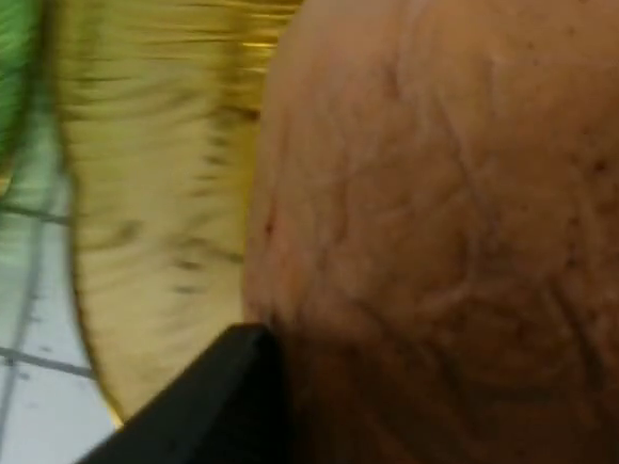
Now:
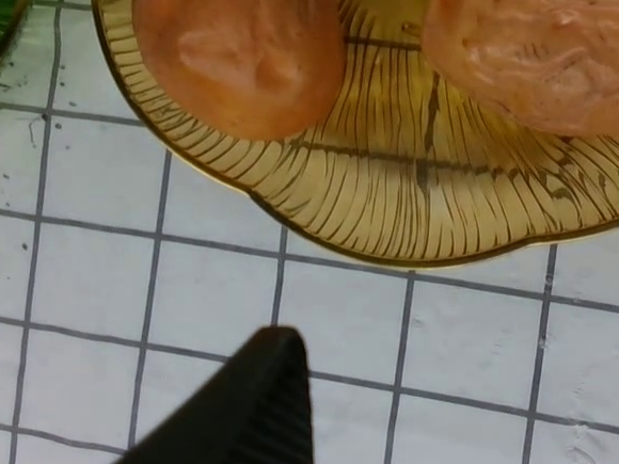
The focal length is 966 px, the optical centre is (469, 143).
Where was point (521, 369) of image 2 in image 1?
out of view
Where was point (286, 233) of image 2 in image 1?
out of view
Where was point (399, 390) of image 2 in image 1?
out of view
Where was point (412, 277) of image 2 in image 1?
out of view
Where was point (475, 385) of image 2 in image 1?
out of view
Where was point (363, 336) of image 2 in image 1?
out of view
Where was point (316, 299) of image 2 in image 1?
out of view
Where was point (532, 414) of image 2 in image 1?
out of view
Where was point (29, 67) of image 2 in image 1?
out of view
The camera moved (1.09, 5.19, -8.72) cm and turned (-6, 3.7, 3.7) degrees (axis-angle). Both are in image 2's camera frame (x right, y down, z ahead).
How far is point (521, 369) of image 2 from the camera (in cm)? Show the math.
In image 1: out of view, so can't triangulate
Depth by eye: about 33.2 cm
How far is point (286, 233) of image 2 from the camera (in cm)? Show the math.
In image 1: out of view, so can't triangulate
Depth by eye: about 34.7 cm
